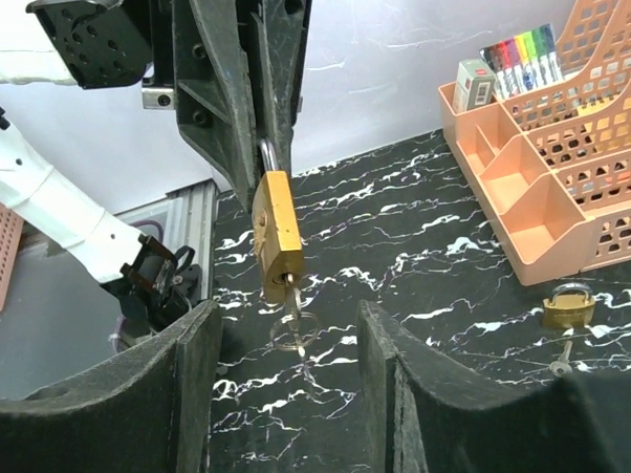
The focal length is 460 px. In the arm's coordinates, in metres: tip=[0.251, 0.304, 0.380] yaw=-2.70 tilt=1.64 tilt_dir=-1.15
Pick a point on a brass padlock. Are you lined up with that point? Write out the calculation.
Brass padlock: pixel (570, 303)
Going straight down, the gripper lands: below the picture
Gap right in the picture ≈ 0.196 m
Gap up in the picture ≈ 0.190 m
Picture right, in the arm's axes = (cos(yaw), sin(yaw)) = (cos(-2.70), sin(-2.70)) = (-0.904, -0.427)
Picture up, in the arm's axes = (-sin(yaw), cos(yaw)) = (0.427, -0.904)
Move = gap right · picture right + gap up · picture up = 0.196 · (-0.904, -0.427) + 0.190 · (0.427, -0.904) = (-0.096, -0.255) m
Target = tip + move = (0.251, 0.304) + (-0.096, -0.255) = (0.155, 0.049) m
Distance to move = √((-0.096)² + (-0.255)²) = 0.272 m
Lined up (within 0.02 m)? 0.272 ≥ 0.02, so no
